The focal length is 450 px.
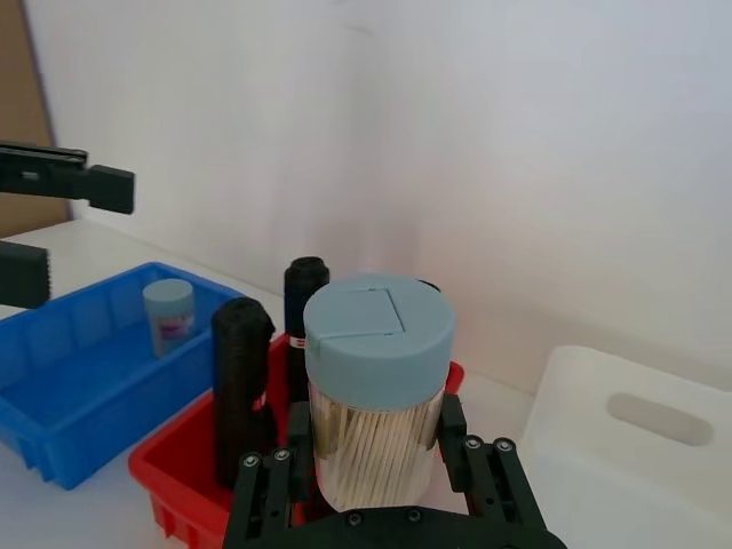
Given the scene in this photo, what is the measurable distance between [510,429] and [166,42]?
0.622 m

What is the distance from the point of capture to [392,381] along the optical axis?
0.415ft

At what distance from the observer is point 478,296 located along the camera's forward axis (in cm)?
49.6

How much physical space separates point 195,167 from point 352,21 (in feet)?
1.025

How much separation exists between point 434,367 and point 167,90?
62.0 centimetres

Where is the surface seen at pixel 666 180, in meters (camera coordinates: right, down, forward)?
(0.250, -0.079, 0.370)

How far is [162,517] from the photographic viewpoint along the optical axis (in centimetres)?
31.4

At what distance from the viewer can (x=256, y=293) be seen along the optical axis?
2.138 feet

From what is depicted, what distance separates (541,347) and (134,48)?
64.7 cm

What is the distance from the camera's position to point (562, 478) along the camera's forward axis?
15.60 inches

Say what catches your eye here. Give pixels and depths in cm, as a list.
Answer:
- tub (378,388): 12.7 cm

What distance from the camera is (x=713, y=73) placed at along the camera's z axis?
0.331 meters

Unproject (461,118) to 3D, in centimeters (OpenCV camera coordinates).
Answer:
(9.4, -15.2, 43.5)

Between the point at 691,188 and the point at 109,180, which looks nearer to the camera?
the point at 109,180

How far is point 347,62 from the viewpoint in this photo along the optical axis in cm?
47.1

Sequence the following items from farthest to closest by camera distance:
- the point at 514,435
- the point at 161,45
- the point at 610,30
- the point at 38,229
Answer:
1. the point at 38,229
2. the point at 161,45
3. the point at 514,435
4. the point at 610,30

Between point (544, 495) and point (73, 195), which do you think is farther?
point (544, 495)

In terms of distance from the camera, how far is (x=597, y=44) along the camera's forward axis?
35.9cm
